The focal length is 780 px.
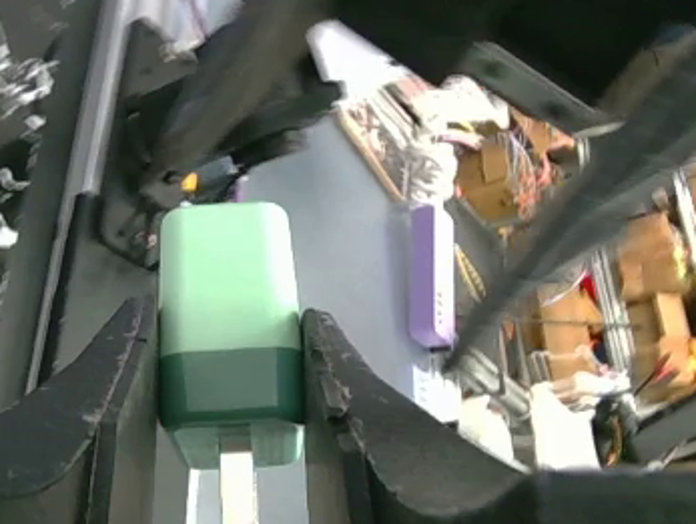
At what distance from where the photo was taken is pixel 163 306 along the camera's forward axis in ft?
0.47

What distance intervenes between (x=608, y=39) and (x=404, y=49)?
51 mm

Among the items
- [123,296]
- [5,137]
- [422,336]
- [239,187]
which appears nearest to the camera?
[5,137]

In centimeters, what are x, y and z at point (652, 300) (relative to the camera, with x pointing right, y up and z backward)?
(135.5, -16.6, -371.9)

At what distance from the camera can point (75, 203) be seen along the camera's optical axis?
18.69 inches

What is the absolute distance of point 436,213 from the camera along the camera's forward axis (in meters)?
0.92

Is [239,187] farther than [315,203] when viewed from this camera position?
No

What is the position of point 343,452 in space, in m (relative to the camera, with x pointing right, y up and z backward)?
(-0.001, -0.020, -0.083)

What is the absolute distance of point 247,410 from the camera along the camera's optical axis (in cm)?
13.2

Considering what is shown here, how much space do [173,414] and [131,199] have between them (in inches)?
15.77

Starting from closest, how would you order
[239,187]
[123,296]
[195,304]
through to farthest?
[195,304] < [123,296] < [239,187]

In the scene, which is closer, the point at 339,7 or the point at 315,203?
the point at 339,7

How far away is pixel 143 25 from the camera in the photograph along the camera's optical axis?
569 millimetres

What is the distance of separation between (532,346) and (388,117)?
9.368 feet

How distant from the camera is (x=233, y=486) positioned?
0.13m

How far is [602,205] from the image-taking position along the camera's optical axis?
15.6cm

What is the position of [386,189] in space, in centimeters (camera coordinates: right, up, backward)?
(4.2, 8.5, -92.0)

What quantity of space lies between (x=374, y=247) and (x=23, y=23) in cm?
46.3

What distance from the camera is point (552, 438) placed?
106.8 centimetres

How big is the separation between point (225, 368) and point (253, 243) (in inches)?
1.00

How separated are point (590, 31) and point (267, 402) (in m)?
0.13

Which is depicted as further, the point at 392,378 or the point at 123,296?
the point at 392,378

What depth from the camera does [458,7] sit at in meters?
0.20
